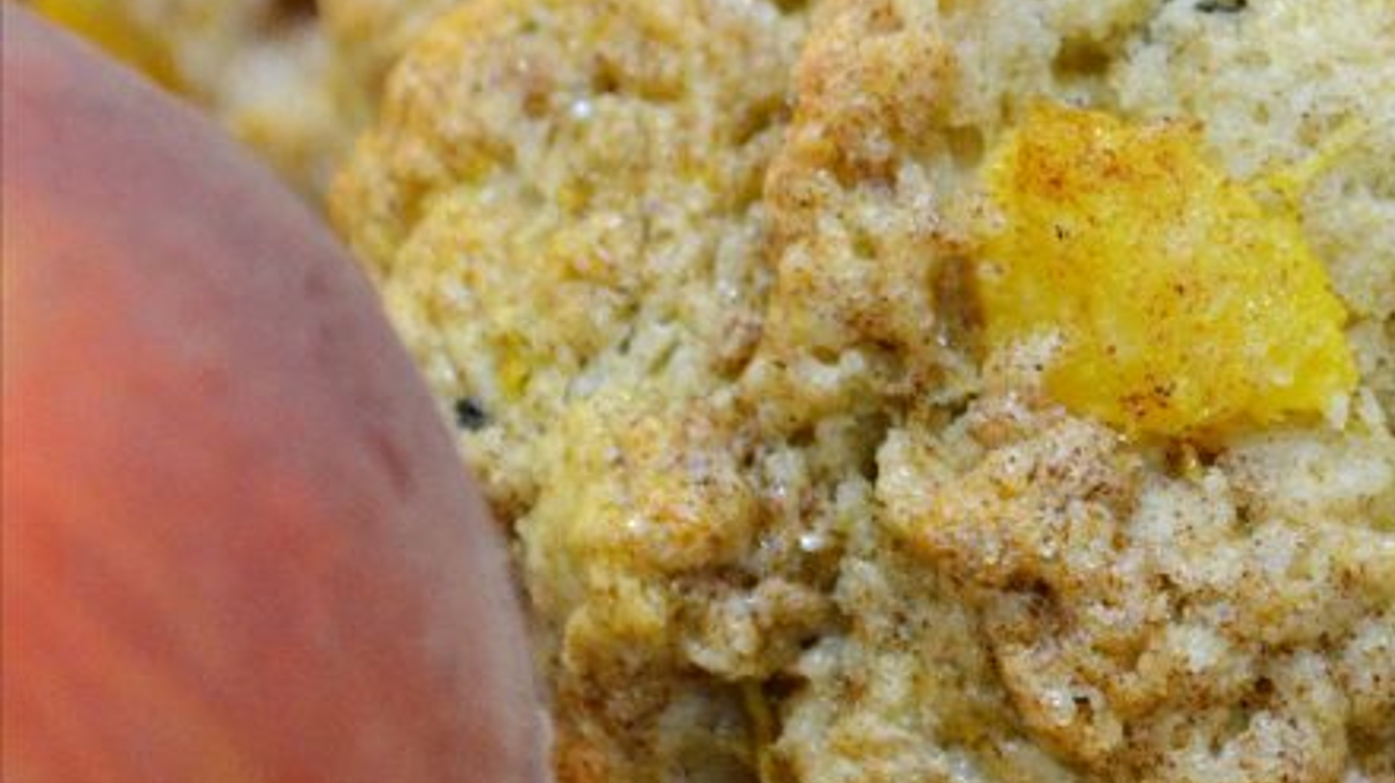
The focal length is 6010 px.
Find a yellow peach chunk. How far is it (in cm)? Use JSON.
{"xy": [1155, 280], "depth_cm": 26.8}
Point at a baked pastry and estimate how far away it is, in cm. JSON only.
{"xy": [1241, 321], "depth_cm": 26.7}
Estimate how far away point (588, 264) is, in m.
0.28
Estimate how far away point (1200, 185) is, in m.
0.27
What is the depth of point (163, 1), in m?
0.35
